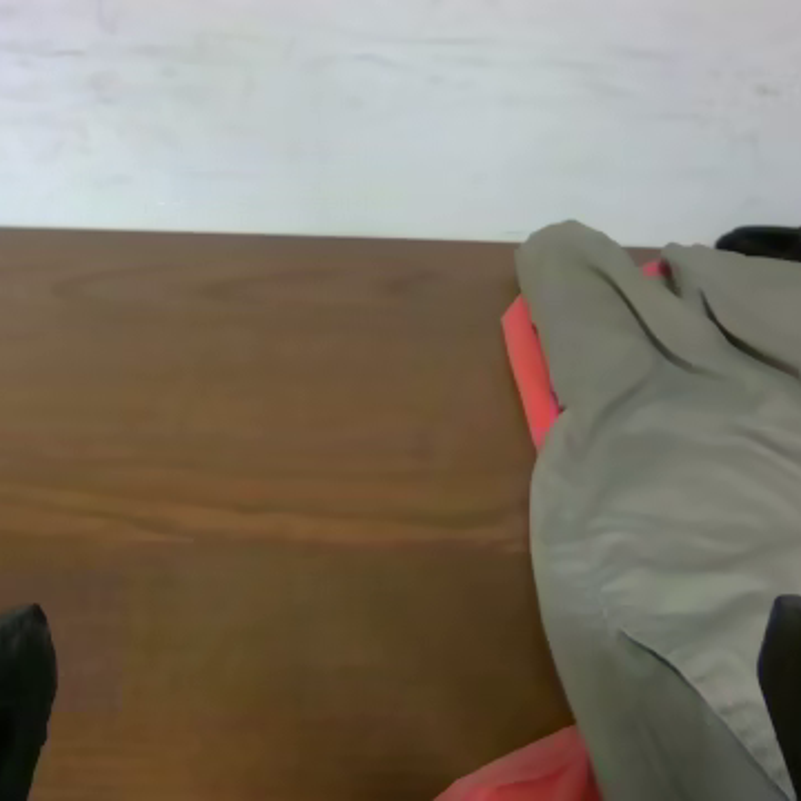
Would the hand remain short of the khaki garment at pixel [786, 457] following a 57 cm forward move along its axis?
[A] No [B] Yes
[A]
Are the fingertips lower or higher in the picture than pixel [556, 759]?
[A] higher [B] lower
[A]
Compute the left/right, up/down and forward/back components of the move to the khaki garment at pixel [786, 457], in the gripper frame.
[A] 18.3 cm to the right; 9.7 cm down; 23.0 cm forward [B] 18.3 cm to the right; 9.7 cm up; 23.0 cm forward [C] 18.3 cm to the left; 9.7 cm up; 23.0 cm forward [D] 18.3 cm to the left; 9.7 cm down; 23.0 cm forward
[A]
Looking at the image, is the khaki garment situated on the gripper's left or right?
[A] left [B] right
[B]
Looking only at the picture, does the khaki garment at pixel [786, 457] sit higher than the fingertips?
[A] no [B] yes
[B]
